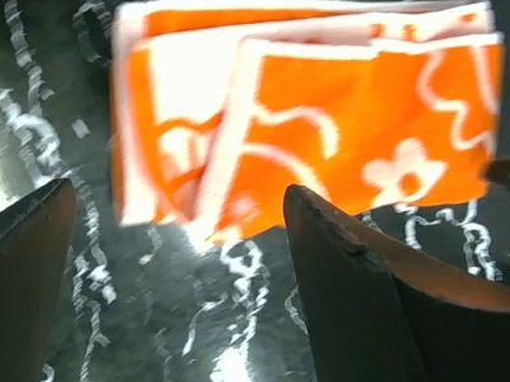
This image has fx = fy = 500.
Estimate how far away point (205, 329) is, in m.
0.339
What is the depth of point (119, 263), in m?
0.315
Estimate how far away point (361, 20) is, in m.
0.298
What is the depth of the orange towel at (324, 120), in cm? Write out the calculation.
Actual span ≈ 23.6 cm
Opposite edges: (114, 120), (495, 120)
Span in pixels = 495 − 114 = 381 px
Depth = focal length × actual span ÷ span in pixels = 500 × 23.6 ÷ 381 = 31.0 cm
